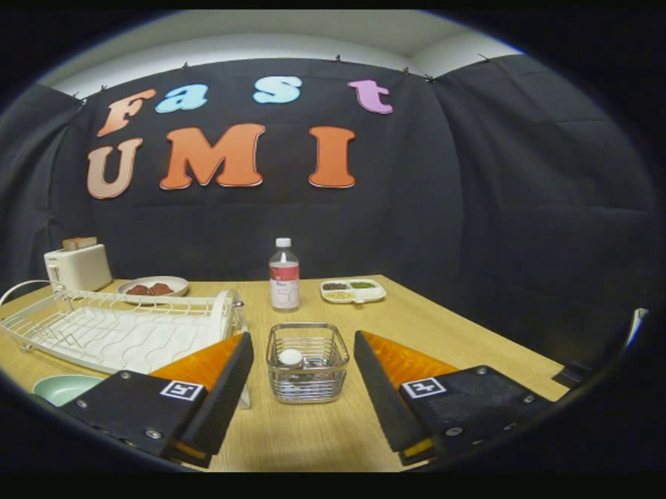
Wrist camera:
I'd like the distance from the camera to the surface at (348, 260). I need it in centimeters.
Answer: Maybe 79.2 cm.
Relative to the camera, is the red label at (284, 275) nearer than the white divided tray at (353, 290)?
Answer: yes
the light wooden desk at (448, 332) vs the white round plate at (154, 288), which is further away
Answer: The more distant is the white round plate.
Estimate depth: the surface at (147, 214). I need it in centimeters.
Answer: Roughly 62.3 cm from the viewpoint.
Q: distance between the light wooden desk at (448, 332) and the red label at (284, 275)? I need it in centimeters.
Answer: 33.9 cm
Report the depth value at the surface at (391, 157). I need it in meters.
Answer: The surface at (391, 157) sits about 0.778 m away.
